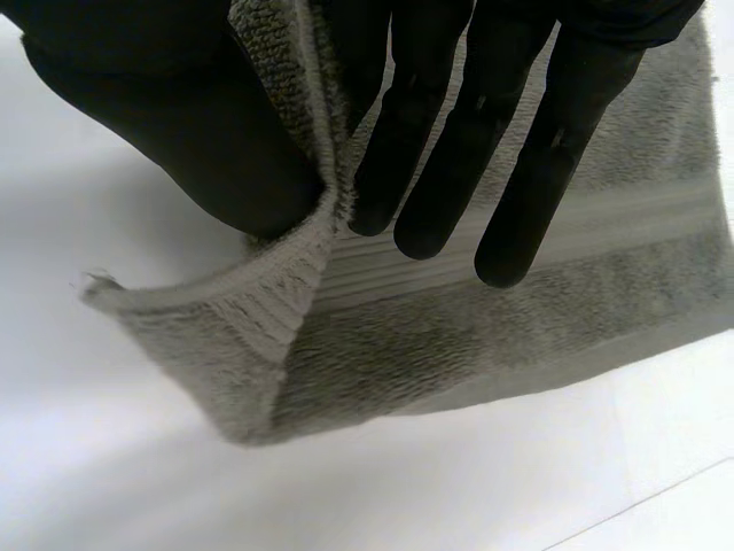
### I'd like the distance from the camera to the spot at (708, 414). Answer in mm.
290 millimetres

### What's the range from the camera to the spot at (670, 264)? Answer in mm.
274 millimetres

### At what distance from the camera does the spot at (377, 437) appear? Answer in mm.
218 millimetres

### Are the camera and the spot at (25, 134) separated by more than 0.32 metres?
No

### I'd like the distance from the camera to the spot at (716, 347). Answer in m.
0.290 metres

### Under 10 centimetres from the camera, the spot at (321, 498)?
No

